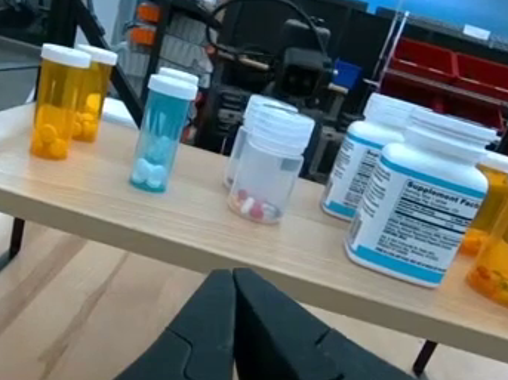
Query: If the white-capped bottle at pixel (x=425, y=190) is handed over to where the small orange bottle at pixel (x=67, y=62) sits, which way does it travel in the image, left or right?
a: left
b: right
Result: a
Query: To find the small orange bottle at pixel (x=67, y=62) in the image after spotting the white-capped bottle at pixel (x=425, y=190), should I look left or right?
a: left
b: right
Result: a
